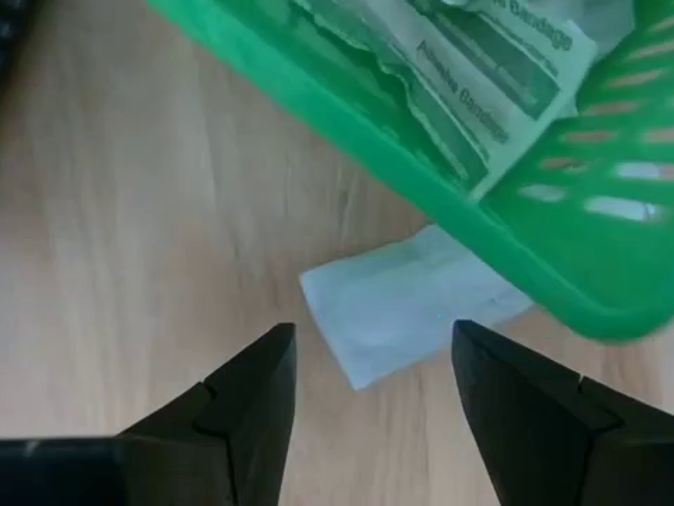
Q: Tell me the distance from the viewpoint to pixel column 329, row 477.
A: 12.0 centimeters
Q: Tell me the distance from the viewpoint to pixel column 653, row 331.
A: 5.4 centimeters
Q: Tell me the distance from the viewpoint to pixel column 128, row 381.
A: 11.9 centimeters
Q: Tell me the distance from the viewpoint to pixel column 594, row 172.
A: 8.3 centimeters
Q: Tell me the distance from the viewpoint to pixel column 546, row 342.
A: 11.4 centimeters
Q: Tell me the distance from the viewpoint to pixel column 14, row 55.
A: 10.9 centimeters
